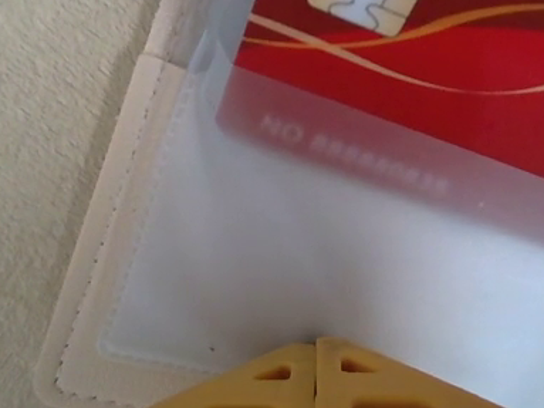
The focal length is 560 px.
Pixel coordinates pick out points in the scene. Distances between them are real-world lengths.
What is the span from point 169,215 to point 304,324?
29 millimetres

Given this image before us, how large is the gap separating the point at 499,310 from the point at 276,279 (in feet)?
0.129

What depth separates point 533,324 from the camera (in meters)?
0.096

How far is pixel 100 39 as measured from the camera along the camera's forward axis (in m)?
0.078

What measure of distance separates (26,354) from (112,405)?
17 mm

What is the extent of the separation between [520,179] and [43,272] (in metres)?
0.075

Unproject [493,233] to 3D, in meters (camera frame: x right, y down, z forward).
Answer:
(0.036, 0.005, 0.089)

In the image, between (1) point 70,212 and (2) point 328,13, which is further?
(1) point 70,212

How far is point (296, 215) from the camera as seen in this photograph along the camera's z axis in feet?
0.285

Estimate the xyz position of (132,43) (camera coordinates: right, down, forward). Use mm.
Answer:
(-20, -23, 79)

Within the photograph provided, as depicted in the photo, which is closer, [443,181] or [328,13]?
[328,13]

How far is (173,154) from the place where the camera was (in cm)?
8.4

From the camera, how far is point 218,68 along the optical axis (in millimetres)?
81

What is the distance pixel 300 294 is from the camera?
9.2cm

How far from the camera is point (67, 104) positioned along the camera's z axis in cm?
8.1

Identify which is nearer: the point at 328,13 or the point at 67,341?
the point at 328,13

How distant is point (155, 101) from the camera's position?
0.082 meters

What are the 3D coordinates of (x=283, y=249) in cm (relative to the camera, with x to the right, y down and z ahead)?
(0.2, 0.7, 8.9)

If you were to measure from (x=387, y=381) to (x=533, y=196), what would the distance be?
0.037 metres

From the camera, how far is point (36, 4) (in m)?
0.076

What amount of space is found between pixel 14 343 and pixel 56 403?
0.013 meters
